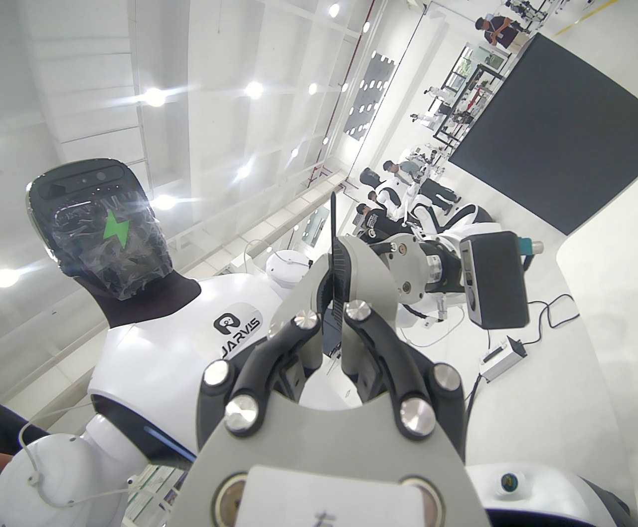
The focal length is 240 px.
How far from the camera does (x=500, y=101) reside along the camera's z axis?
1.247 m

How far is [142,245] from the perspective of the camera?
0.369m

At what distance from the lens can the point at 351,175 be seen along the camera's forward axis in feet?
23.507

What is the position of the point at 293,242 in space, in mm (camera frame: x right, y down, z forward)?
(-987, -247, 6809)

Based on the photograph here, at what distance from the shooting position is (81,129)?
8.834ft

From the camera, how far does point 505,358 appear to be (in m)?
1.267

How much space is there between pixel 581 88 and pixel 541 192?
52.6cm

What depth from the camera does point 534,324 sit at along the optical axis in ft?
4.274

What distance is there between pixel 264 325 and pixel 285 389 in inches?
12.86

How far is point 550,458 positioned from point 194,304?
1.323m

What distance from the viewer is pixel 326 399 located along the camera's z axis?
420mm

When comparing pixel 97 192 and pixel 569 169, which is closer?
pixel 97 192

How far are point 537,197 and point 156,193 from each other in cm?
448.7

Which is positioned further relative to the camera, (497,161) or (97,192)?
(497,161)

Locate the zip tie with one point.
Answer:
(333, 220)

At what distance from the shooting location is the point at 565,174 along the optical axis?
1.218m

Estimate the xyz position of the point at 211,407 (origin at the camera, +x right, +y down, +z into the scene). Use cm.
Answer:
(-3.3, 4.4, 6.3)

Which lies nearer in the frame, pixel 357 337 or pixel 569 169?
pixel 357 337
